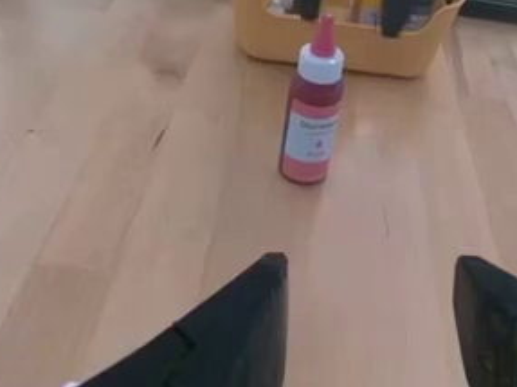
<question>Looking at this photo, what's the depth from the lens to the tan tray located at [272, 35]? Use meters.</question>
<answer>0.493 m</answer>
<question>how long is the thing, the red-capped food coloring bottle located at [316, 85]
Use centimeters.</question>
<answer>11.5 cm</answer>
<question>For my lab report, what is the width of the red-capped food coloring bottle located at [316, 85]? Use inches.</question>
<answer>1.3 in</answer>
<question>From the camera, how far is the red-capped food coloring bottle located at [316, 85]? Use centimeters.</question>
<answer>36.1 cm</answer>
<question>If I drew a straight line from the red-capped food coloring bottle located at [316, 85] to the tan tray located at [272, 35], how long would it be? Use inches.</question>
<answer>6.0 in</answer>
